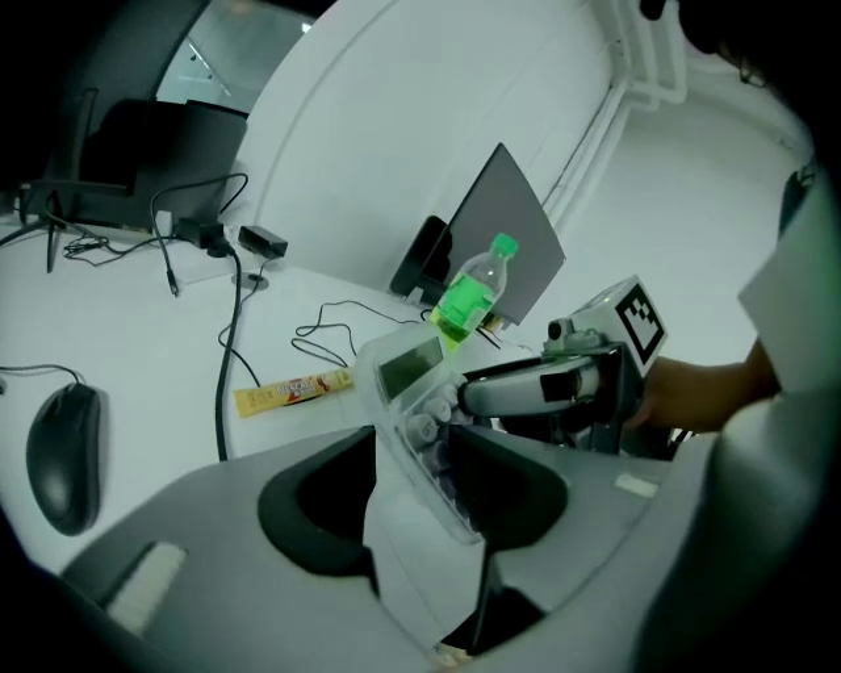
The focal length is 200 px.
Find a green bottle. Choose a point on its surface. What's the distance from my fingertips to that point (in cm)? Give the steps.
Where the fingertips would meet: pixel (431, 425), depth ≈ 11.0 cm
Green bottle: pixel (477, 285), depth ≈ 22.3 cm
Ahead = object depth - fingertip depth = 22.3 - 11.0 = 11.3 cm
Right of the fingertips ≈ 6.2 cm
Down from the fingertips ≈ -11.1 cm
Straight-line distance = √(ahead² + right² + down²) = √(11.3² + 6.2² + (-11.1)²) = 17.0 cm
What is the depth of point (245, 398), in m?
0.14
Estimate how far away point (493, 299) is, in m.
0.23
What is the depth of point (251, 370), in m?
0.17
